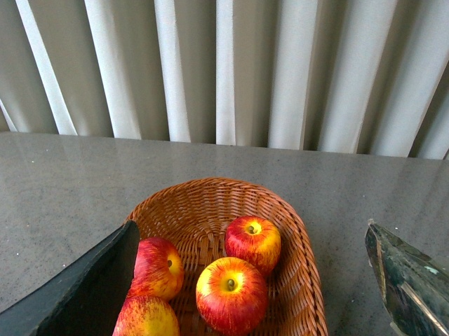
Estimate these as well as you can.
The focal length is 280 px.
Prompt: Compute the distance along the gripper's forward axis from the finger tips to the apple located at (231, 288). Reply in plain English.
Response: Roughly 0.10 m ahead of the tips.

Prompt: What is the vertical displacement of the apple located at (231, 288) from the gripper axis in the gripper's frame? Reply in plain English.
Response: Should be 0.16 m down.

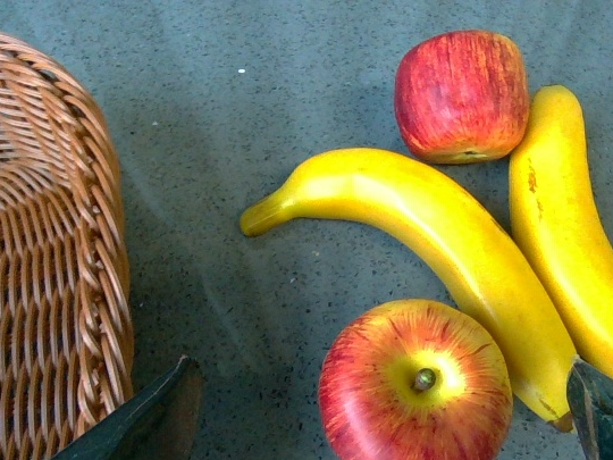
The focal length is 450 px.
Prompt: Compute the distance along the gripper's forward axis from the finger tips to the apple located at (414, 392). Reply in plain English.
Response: Roughly 0.04 m ahead of the tips.

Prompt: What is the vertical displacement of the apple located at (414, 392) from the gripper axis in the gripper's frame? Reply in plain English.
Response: Should be 0.04 m down.

